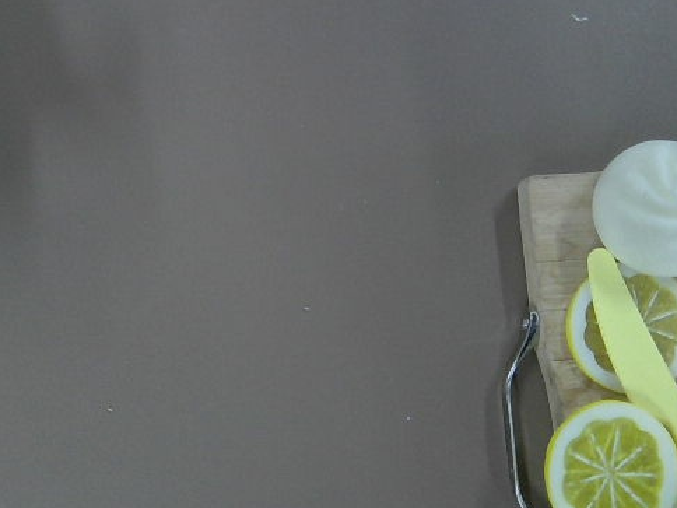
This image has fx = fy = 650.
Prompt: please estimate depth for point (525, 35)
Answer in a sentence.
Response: The depth is 32.3 cm.

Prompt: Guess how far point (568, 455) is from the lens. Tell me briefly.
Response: Estimated at 27.0 cm.

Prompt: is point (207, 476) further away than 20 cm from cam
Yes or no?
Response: yes

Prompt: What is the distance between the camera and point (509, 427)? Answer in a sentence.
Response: It's about 29.9 cm away.

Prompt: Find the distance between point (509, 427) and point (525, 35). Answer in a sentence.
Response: I get 18.8 cm.

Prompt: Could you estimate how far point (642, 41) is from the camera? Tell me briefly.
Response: Close to 32.7 cm.

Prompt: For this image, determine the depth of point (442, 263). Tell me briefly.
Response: Around 30.7 cm.

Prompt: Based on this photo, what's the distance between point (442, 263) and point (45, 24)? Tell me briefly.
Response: Roughly 22.2 cm in a straight line.

